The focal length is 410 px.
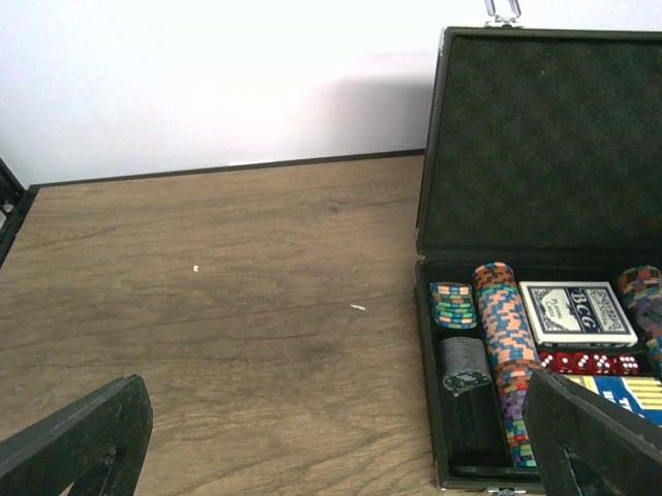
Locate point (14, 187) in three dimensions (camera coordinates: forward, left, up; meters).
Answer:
(0.548, 0.438, 0.088)

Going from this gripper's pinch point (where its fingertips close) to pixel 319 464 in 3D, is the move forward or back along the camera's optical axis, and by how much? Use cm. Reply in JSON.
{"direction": "forward", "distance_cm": 22.3}

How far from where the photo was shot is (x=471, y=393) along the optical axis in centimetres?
34.6

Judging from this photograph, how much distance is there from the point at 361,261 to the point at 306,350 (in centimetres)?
12.1

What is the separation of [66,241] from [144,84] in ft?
0.68

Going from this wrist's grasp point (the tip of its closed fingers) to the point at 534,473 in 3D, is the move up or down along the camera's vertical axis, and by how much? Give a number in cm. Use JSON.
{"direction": "down", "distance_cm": 12.1}

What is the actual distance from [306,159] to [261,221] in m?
0.14

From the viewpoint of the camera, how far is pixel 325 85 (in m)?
0.51

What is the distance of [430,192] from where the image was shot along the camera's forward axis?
1.254ft

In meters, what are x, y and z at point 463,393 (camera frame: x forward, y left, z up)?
(0.347, -0.111, -0.122)

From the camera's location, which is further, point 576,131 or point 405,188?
point 405,188

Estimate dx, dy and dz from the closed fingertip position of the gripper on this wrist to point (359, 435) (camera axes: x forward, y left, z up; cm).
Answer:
(23.8, -1.9, -11.7)

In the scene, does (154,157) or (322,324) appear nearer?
(322,324)

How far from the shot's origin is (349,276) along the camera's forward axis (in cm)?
43.8

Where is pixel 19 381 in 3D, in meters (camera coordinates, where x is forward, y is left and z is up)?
(0.360, 0.284, -0.117)

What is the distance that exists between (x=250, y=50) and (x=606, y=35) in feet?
1.16

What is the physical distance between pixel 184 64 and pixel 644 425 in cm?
52.7

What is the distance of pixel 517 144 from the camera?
0.36 m

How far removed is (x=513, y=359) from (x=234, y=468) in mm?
240

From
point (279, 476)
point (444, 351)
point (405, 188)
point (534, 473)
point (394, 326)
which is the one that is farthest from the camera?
point (405, 188)

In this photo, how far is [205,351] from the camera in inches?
14.95

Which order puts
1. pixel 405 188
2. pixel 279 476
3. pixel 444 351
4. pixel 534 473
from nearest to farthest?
1. pixel 534 473
2. pixel 279 476
3. pixel 444 351
4. pixel 405 188

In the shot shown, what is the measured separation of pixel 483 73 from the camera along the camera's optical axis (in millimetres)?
329

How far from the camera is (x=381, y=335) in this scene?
392 mm

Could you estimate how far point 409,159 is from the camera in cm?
56.9

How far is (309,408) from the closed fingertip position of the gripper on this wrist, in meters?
0.27

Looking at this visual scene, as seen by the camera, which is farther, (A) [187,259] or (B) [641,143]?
(A) [187,259]
